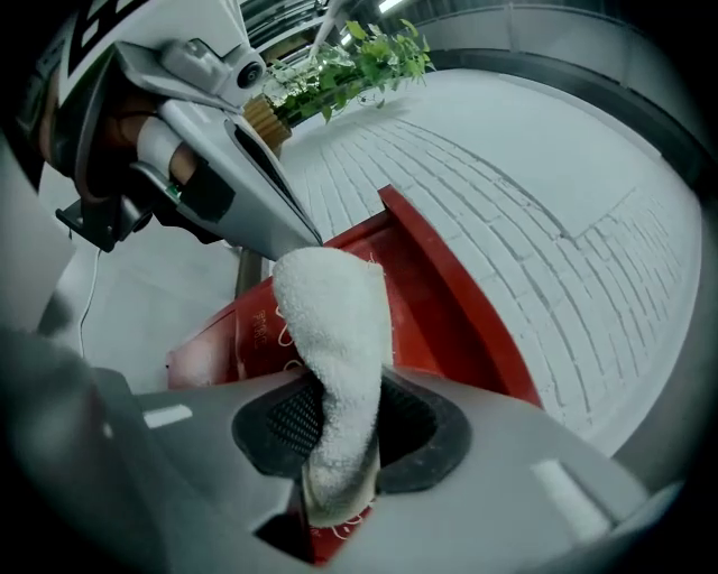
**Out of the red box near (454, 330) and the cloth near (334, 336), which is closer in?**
The cloth, it seems.

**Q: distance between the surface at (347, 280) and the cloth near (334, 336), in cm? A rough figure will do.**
Approximately 3 centimeters.

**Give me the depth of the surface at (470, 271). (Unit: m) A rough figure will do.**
Depth: 0.33 meters.

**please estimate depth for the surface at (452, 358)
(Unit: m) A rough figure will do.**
Depth: 0.10 meters.

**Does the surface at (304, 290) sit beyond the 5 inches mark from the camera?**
no

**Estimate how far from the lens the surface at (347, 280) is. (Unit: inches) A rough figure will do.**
About 4 inches from the camera.

